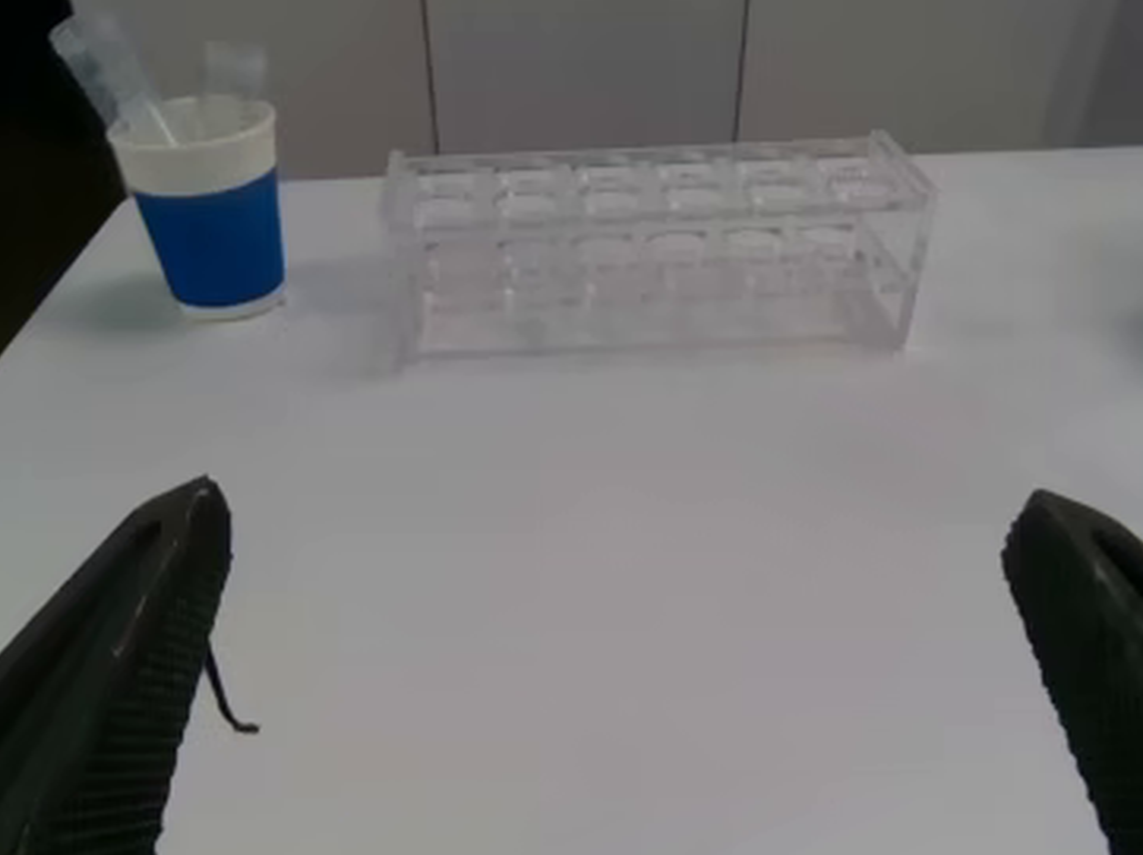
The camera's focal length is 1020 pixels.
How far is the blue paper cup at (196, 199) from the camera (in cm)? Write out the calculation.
Actual size ≈ 10.5 cm
Edges: (189, 98), (204, 315)
Size in pixels = √((204 - 189)² + (315 - 98)²) = 218 px
Distance from the camera = focal length · actual size / size in pixels = 1020 · 10.5 / 218 = 49.1 cm
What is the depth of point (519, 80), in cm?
127.6
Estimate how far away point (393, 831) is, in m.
0.288
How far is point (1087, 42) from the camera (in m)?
1.017
